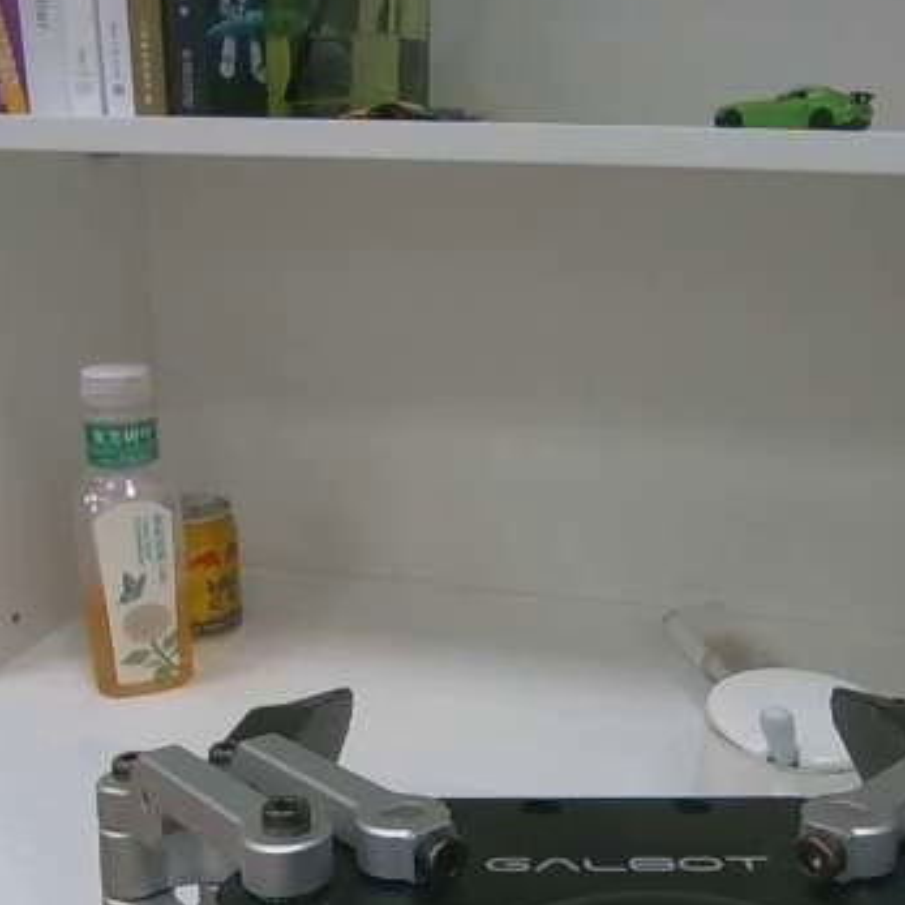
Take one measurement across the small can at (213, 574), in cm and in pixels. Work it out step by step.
Real size ≈ 9.8 cm
Opposite edges: (209, 495), (217, 633)
Size in pixels = √((217 − 209)² + (633 − 495)²) = 138 px
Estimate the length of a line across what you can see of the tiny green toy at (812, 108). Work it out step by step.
Real size ≈ 7.8 cm
Opposite edges: (721, 108), (872, 108)
Size in pixels = 872 − 721 = 151 px
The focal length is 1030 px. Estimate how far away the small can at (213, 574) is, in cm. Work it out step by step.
Depth = focal length × real size ÷ size in pixels = 1030 × 9.8 ÷ 138 = 73.1 cm
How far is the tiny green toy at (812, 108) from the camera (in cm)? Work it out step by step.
Depth = focal length × real size ÷ size in pixels = 1030 × 7.8 ÷ 151 = 53.2 cm
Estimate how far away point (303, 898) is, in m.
0.128
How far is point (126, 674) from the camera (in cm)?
63.3
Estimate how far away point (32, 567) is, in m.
0.699
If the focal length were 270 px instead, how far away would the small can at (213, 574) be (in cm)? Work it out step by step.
Depth = focal length × real size ÷ size in pixels = 270 × 9.8 ÷ 138 = 19.2 cm
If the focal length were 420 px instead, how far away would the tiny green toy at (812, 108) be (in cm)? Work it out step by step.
Depth = focal length × real size ÷ size in pixels = 420 × 7.8 ÷ 151 = 21.7 cm
